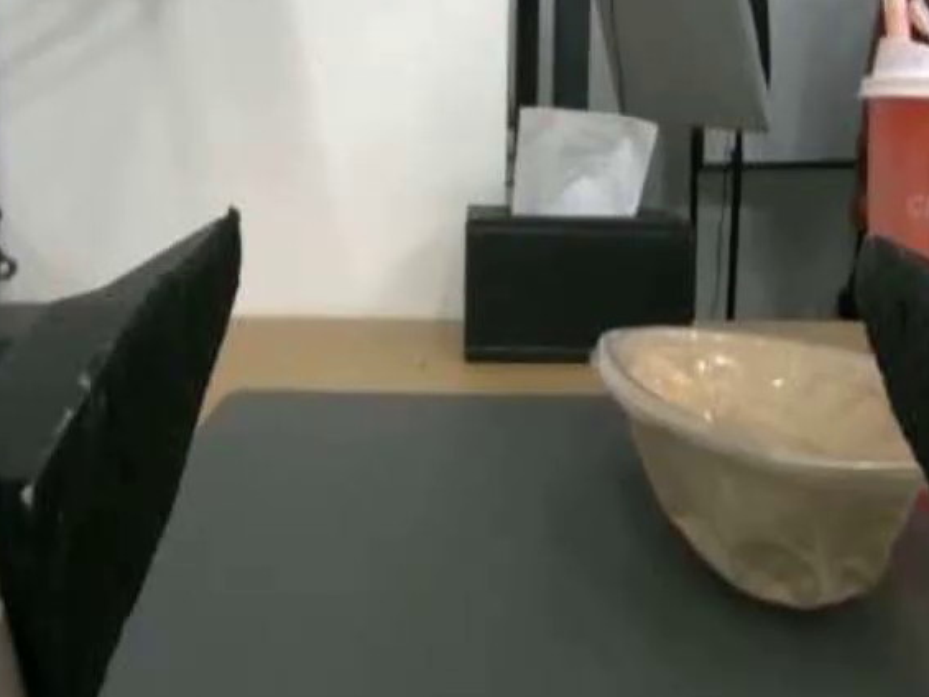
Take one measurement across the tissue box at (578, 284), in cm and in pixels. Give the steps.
Physical size ≈ 19.4 cm
Opposite edges: (466, 283), (695, 286)
Size in the image = √((695 − 466)² + (286 − 283)²) = 229 px
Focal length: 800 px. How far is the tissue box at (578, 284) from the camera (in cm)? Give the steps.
Distance = focal length × physical size ÷ size in the image = 800 × 19.4 ÷ 229 = 67.8 cm
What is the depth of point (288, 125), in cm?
81.7
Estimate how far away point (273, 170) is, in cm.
82.0
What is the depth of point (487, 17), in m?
0.816
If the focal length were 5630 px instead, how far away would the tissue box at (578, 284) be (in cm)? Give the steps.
Distance = focal length × physical size ÷ size in the image = 5630 × 19.4 ÷ 229 = 477.0 cm
